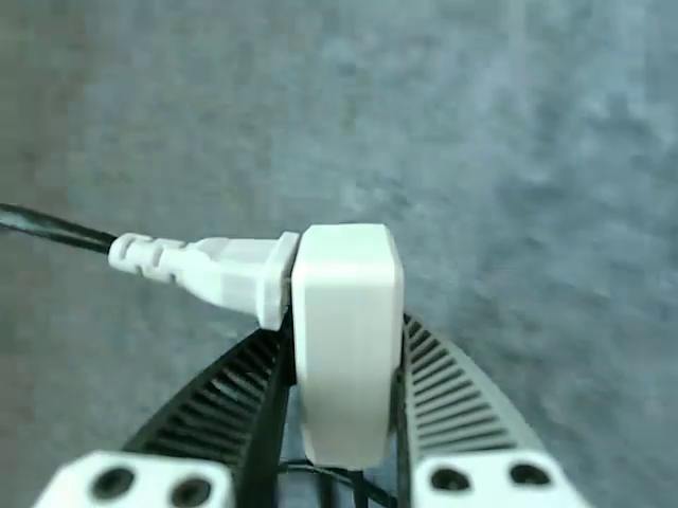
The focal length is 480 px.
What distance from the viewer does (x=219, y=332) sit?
183 mm

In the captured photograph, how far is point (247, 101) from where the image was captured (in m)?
0.167

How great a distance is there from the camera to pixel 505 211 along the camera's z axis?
0.127 m

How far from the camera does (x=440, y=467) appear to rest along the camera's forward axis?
76 mm

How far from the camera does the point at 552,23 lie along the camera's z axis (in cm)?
11.8

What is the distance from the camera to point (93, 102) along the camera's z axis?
20.9 cm

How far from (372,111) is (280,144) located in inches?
1.39

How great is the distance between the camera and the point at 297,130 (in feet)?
0.517

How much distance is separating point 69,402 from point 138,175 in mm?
126

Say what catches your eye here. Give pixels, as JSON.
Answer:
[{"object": "held socket", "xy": [348, 286]}, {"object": "inserted plug", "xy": [217, 272]}]

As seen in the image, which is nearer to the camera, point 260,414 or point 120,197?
point 260,414

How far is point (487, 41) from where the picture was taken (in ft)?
0.411

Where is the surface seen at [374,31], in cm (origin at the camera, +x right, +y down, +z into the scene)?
(1.0, -6.6, 14.1)

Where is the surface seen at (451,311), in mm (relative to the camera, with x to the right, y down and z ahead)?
(32, 16, 136)

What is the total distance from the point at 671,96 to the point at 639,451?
0.082 meters

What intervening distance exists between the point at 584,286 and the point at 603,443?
0.128 feet

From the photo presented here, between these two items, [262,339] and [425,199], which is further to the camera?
[425,199]

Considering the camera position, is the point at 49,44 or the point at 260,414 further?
the point at 49,44
